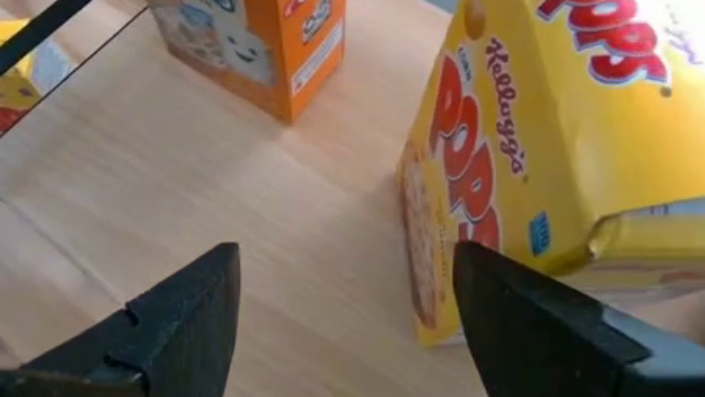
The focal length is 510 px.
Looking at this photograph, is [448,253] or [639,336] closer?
[639,336]

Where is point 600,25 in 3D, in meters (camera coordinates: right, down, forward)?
(0.041, -0.029, 0.086)

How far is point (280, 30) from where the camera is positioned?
0.161 meters

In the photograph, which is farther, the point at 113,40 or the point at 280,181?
the point at 113,40

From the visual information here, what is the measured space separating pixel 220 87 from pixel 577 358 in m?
0.194

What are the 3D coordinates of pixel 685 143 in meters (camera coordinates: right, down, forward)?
(0.047, -0.008, 0.077)

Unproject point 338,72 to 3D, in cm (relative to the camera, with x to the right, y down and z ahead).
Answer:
(-0.7, -5.8, 23.3)

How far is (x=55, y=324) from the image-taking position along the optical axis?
32.1 centimetres

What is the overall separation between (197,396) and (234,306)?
0.023 metres

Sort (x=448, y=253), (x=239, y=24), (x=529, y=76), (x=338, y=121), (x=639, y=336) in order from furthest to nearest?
(x=338, y=121) → (x=239, y=24) → (x=448, y=253) → (x=529, y=76) → (x=639, y=336)

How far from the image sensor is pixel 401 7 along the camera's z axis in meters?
0.248

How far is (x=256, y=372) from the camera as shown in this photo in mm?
182

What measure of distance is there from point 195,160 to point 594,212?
0.168m

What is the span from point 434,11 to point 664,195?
0.196 metres

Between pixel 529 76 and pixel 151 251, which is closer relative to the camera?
pixel 529 76

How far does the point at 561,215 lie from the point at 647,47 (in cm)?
2.9

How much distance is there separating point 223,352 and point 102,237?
0.130m

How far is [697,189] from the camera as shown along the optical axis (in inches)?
2.94

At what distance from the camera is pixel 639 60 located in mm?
82

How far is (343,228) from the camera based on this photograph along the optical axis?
0.673 feet

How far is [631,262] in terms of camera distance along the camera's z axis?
8.3cm

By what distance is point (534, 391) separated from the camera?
79mm

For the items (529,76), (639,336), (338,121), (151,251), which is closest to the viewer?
(639,336)
